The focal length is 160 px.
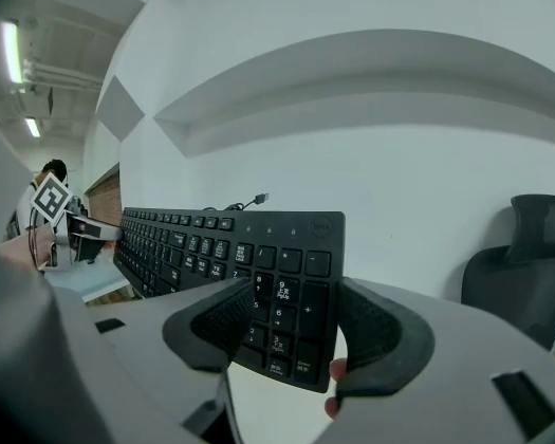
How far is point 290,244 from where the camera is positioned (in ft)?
0.377

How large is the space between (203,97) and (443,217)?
800 mm

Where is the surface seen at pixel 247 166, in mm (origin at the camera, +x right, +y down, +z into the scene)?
(-101, -181, 507)

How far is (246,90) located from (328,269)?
537mm

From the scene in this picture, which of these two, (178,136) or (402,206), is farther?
(178,136)

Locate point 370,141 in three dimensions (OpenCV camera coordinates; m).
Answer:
(0.240, -0.207, 0.338)

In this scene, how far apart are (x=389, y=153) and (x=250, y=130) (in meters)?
0.432

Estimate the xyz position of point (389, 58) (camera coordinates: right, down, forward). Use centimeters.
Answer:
(26.0, -38.7, 20.4)

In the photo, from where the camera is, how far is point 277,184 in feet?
1.567

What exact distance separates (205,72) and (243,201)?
41.4cm

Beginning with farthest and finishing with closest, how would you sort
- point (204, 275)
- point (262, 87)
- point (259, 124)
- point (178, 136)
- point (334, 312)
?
point (178, 136) > point (259, 124) > point (262, 87) > point (204, 275) > point (334, 312)

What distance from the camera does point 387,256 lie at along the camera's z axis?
1.278 feet

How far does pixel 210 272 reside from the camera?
0.135 metres

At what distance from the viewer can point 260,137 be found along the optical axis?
466mm

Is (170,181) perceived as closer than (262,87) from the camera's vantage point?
No

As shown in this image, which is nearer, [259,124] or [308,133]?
[308,133]

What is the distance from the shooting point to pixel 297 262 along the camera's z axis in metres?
0.111

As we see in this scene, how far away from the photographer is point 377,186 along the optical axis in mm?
359

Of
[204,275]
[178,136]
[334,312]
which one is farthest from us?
[178,136]

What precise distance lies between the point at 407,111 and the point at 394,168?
165 millimetres

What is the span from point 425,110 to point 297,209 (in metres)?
0.465

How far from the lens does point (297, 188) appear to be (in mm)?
454

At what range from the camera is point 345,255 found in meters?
0.441
